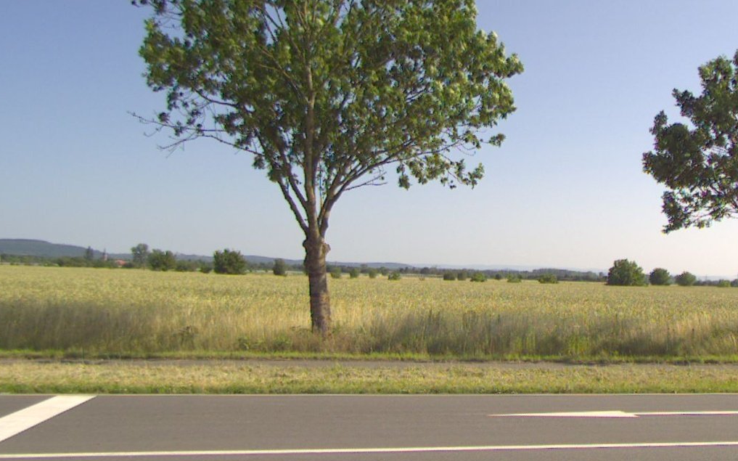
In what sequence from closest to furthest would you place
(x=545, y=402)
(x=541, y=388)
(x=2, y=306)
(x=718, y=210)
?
(x=545, y=402)
(x=541, y=388)
(x=2, y=306)
(x=718, y=210)

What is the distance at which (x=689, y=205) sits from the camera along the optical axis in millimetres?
23776

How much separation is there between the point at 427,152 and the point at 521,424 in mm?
16474

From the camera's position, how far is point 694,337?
21.1 meters

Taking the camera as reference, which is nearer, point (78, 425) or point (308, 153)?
point (78, 425)

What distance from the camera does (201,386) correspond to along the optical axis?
10.8 metres

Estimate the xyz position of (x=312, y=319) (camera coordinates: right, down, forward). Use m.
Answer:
(-1.52, 2.35, 19.70)

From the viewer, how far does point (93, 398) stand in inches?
362

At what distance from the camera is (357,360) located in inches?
625

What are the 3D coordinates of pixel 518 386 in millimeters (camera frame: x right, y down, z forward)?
(2374, 2381, 11031)

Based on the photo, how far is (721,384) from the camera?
38.8 ft

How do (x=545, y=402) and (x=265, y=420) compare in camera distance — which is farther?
(x=545, y=402)

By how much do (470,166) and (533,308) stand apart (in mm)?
8671

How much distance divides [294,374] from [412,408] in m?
3.51

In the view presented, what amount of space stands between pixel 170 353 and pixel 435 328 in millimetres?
7623

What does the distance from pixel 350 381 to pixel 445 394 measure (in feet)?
5.64

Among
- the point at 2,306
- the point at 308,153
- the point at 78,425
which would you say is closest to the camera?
the point at 78,425

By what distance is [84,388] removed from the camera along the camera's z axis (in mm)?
10483

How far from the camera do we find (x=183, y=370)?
1339 centimetres

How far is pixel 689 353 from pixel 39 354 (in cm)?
1677

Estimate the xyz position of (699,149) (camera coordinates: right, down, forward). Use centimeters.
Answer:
(1060, -253, 2230)

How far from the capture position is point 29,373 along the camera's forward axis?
38.7ft

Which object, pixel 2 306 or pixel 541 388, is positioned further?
pixel 2 306
